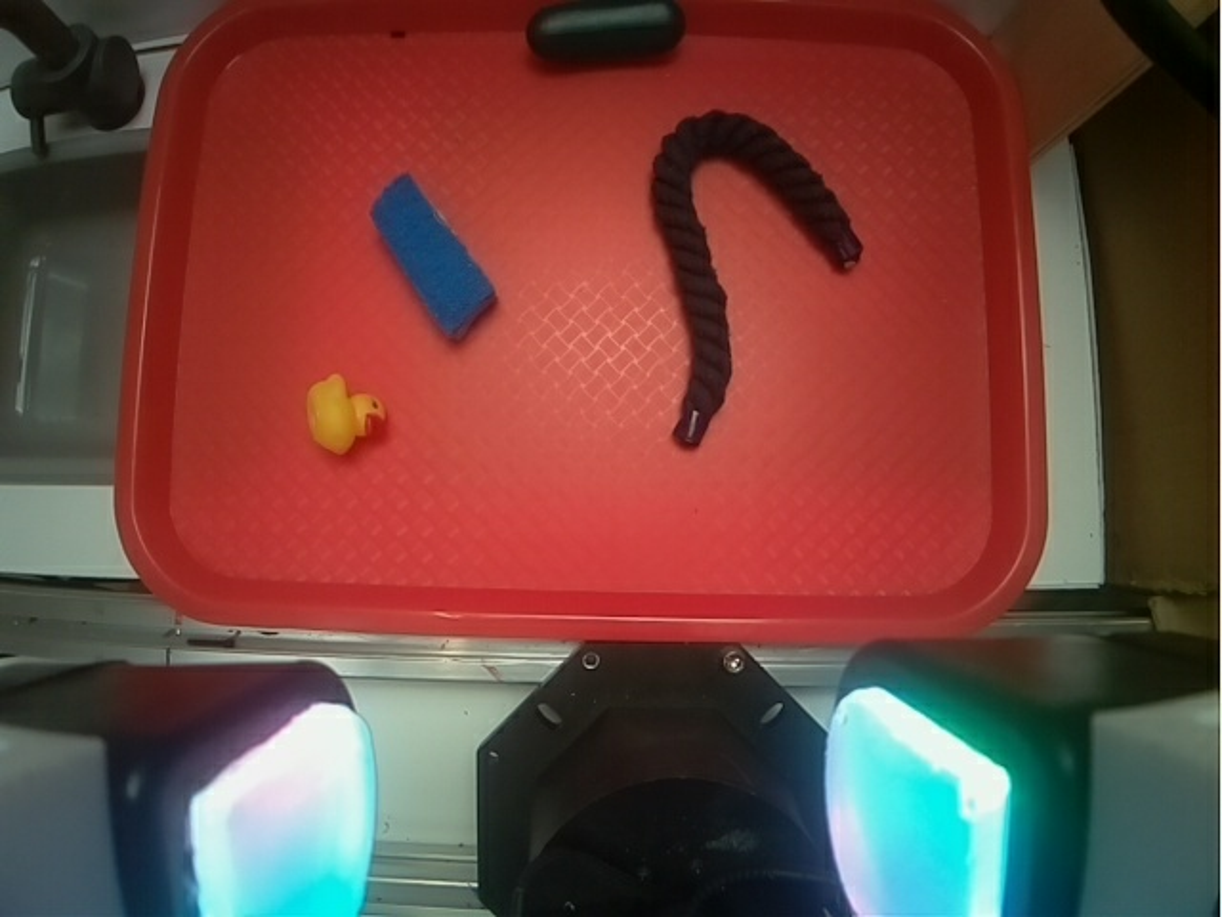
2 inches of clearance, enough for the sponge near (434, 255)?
Yes.
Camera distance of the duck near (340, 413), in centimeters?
26.2
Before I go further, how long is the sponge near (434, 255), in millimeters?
73
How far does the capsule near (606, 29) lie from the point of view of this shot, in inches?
11.1
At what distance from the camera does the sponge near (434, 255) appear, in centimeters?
26.9
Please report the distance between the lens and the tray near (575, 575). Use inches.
11.1
